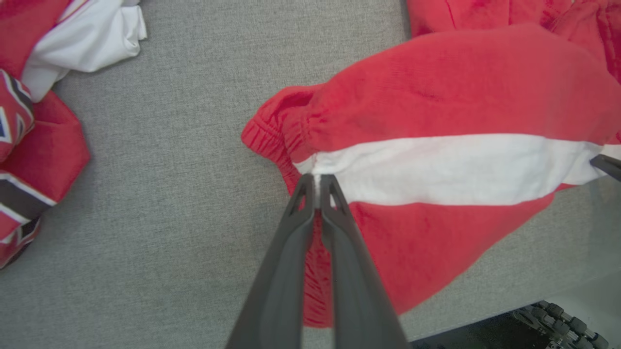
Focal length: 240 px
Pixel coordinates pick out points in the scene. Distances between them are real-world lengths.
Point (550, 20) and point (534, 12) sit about 0.7 inches from each other.
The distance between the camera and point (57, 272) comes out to 5.8 inches.
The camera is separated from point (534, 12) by 6.3 inches.
